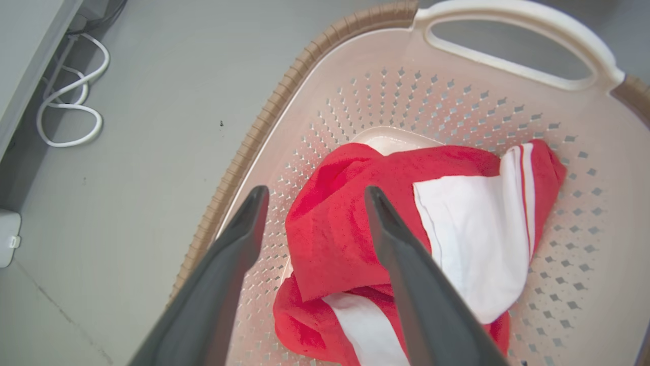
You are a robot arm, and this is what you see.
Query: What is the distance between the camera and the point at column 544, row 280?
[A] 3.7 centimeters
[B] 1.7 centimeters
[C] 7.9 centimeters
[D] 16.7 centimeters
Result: D
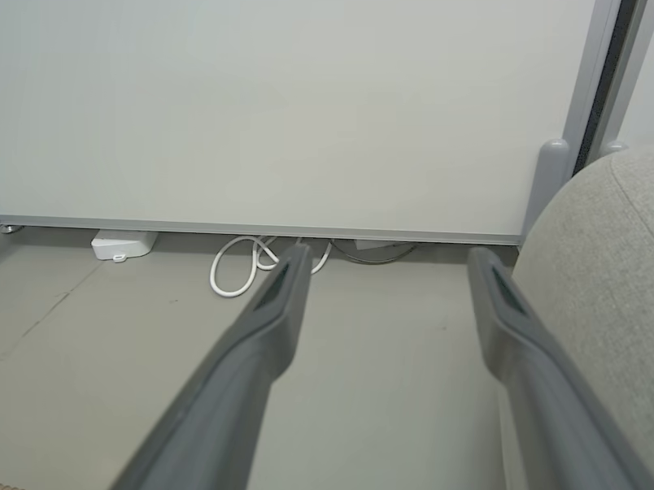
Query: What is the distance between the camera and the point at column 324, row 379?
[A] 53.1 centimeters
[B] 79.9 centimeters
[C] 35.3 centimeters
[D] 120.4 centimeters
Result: A
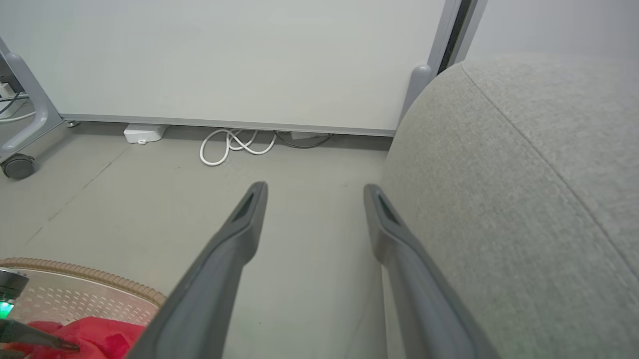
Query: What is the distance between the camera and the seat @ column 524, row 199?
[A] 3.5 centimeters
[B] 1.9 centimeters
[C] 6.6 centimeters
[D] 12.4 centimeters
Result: D
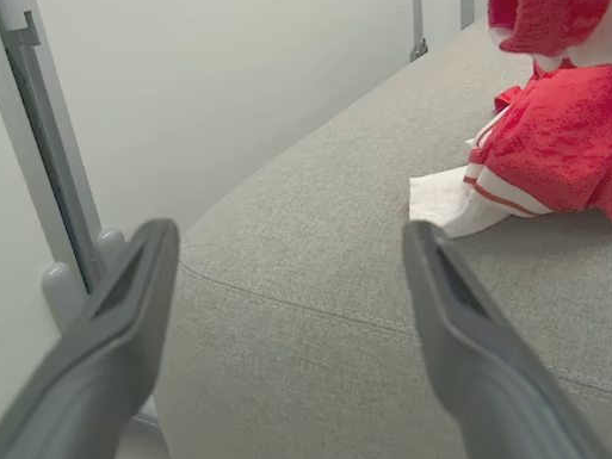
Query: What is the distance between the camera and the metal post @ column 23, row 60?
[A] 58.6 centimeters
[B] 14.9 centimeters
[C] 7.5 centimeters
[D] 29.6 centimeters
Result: A
